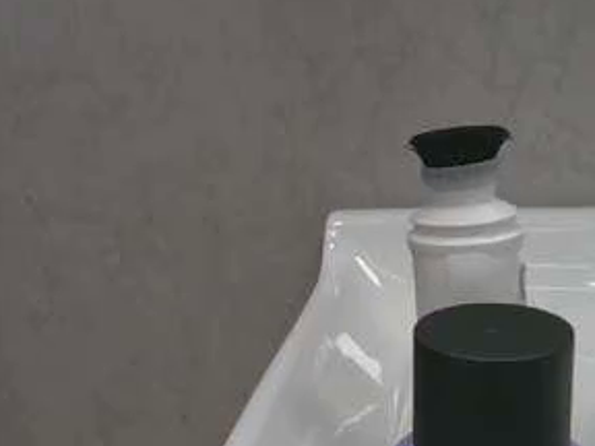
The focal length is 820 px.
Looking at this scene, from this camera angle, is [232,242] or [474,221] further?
[232,242]

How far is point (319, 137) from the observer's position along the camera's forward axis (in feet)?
1.712

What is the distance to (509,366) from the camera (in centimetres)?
14.8

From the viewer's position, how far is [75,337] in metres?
0.588

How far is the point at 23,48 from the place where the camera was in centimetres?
54.7

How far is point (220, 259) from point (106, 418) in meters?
0.155

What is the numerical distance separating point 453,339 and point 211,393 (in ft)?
1.439

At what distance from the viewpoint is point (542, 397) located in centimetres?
15.0

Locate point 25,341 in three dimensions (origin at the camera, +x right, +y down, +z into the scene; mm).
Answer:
(-192, 86, 597)

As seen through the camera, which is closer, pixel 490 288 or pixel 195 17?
pixel 490 288

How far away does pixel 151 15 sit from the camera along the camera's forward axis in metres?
0.526

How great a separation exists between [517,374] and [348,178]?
381 mm

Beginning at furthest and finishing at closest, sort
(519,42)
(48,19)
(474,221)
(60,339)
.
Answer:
(60,339), (48,19), (519,42), (474,221)

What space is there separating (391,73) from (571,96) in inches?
4.30

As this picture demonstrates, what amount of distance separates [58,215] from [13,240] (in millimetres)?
39

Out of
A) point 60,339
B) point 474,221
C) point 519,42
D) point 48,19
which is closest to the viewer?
point 474,221

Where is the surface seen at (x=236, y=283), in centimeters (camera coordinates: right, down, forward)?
(-3.9, 4.2, 55.5)

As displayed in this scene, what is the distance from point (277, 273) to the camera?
0.548m

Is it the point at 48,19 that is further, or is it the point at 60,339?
the point at 60,339

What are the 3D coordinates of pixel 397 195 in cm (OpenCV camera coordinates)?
(6.5, -1.7, 52.1)

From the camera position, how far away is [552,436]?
0.153m

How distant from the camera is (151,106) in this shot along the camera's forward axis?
539 mm

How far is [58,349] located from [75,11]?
0.230 metres
